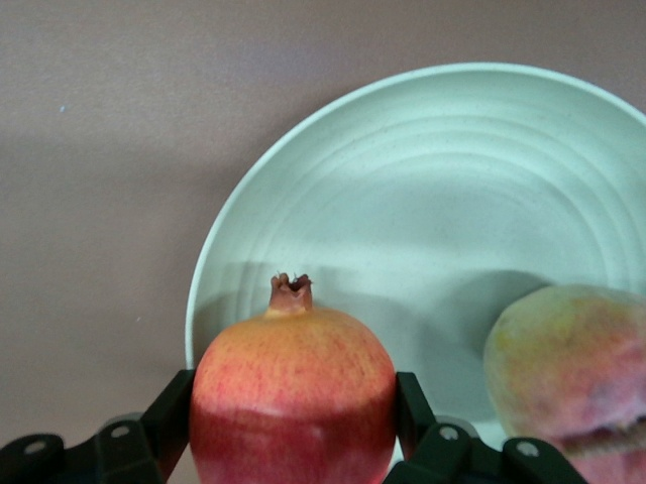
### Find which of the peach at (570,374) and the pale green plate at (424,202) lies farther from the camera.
The pale green plate is farther.

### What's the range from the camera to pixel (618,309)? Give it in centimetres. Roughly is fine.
Depth: 14 cm.

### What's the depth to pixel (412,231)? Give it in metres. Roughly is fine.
Looks like 0.17 m.

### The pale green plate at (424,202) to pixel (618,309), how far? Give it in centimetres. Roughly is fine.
I get 8 cm.

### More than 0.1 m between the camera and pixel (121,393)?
Yes.

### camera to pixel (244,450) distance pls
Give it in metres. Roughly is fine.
Approximately 0.11 m.

